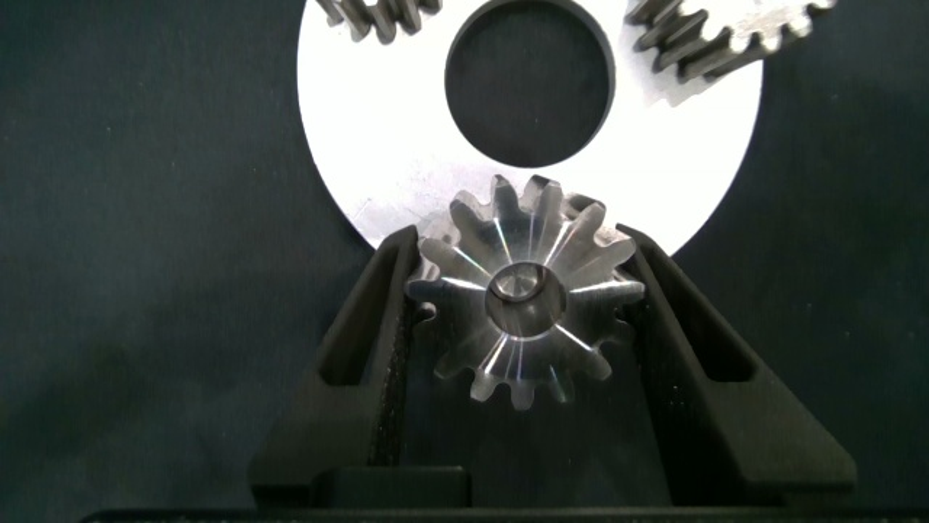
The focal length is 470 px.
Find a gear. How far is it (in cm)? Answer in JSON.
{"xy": [520, 281], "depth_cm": 10.2}
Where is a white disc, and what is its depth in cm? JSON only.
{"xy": [656, 164], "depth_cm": 14.1}
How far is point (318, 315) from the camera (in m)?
0.157
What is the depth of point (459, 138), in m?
0.142
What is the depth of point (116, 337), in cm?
15.9
